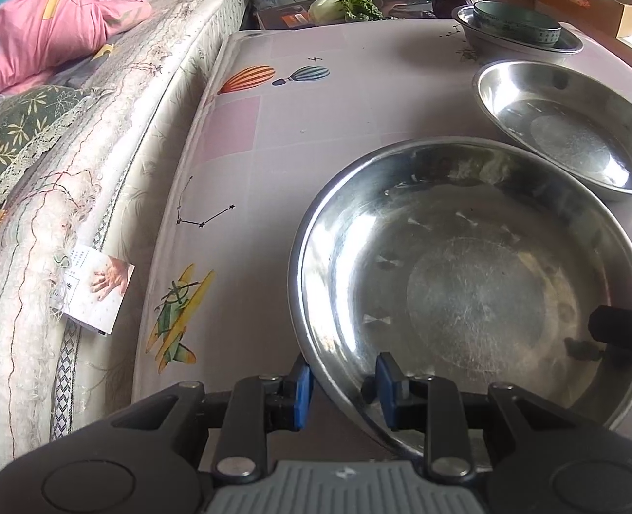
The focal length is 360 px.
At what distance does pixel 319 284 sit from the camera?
0.165 meters

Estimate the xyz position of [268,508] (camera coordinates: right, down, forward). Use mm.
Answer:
(-9, 41, 49)

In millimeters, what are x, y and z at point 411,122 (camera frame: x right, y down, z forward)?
(80, -117, 290)

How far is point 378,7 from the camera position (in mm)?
655

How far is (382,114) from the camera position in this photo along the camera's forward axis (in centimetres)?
30.2

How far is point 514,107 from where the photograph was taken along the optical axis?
27.7 centimetres

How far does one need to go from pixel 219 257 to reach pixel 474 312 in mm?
160

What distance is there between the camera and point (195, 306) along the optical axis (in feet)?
0.709

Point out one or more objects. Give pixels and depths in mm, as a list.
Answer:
- steel plate (473, 280): 175 mm
- table (322, 129): 299 mm

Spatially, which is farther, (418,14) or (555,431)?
(418,14)

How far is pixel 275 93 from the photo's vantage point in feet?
1.154

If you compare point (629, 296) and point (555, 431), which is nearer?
point (555, 431)

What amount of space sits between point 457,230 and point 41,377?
25.7 centimetres

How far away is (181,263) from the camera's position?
23.9 centimetres

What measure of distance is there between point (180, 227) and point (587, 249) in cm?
27.5

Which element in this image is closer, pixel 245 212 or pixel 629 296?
pixel 629 296

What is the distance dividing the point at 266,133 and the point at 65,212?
7.15 inches

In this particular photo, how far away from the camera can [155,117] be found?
1.414 feet
